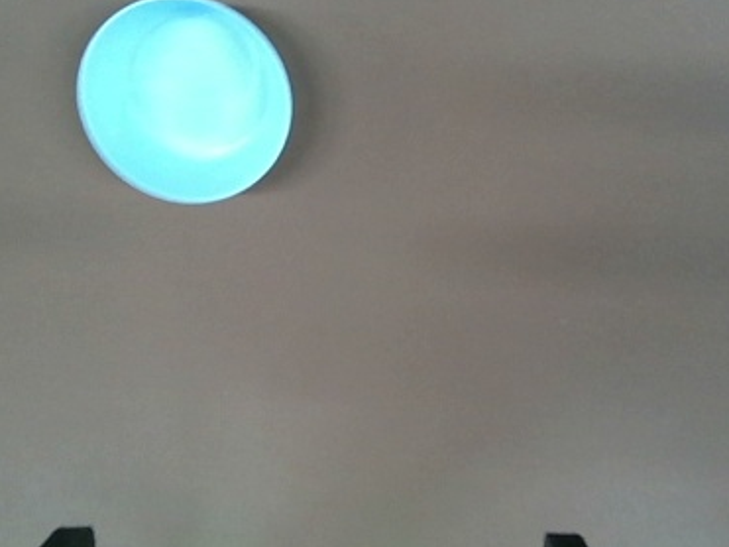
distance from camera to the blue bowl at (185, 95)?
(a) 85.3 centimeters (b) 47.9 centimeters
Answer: b
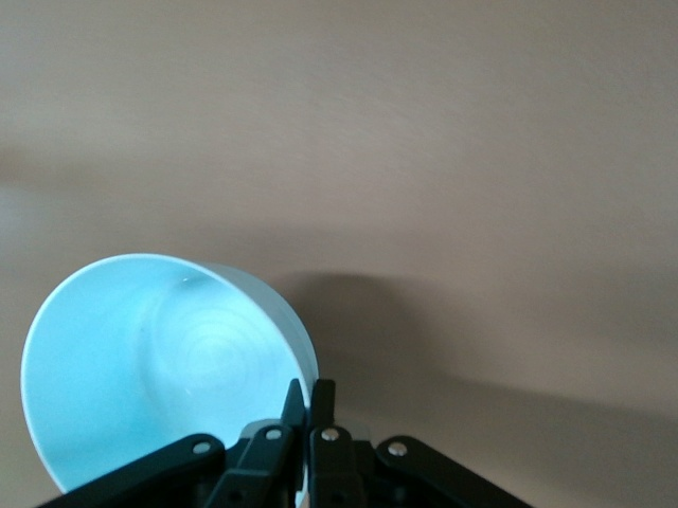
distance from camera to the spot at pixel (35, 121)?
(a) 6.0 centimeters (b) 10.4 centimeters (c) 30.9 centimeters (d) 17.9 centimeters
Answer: c
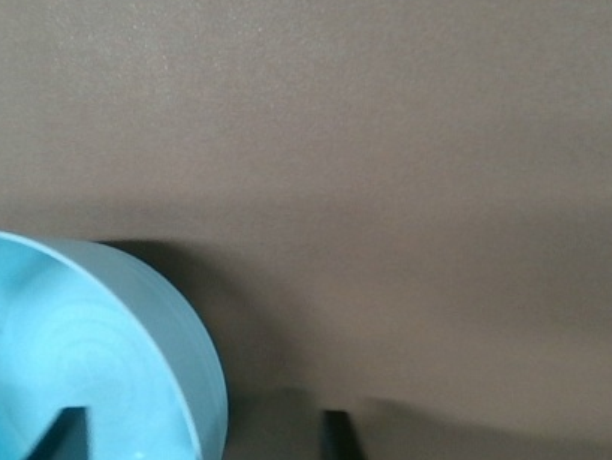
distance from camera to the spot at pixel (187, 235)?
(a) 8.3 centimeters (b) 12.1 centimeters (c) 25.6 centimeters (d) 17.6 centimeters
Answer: d
